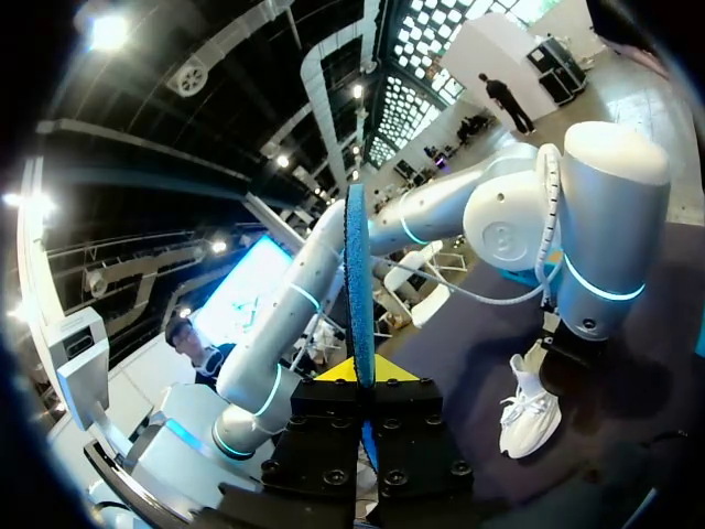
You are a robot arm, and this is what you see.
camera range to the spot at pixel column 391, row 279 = 2.1 m
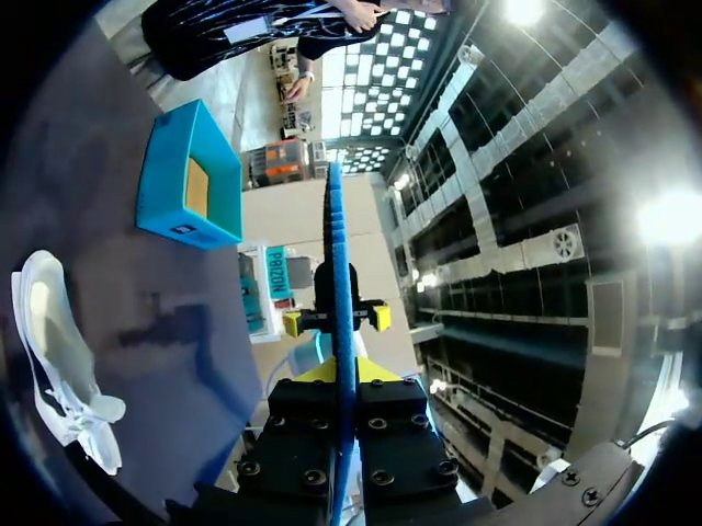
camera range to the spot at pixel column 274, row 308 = 1.8 m
